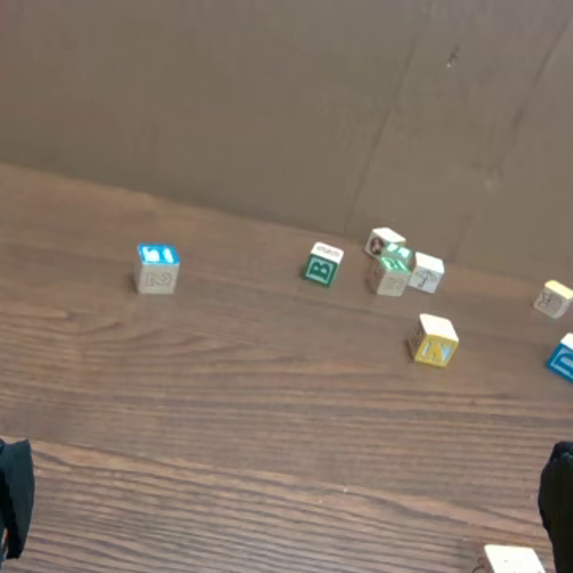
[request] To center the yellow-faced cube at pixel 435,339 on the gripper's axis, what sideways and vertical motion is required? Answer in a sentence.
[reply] To center the yellow-faced cube at pixel 435,339 on the tool axis, the gripper moves 13.9 cm to the right and 15.9 cm down.
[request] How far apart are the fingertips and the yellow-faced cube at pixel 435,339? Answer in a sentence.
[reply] From the end effector fingertips to the yellow-faced cube at pixel 435,339 it is 36.9 cm.
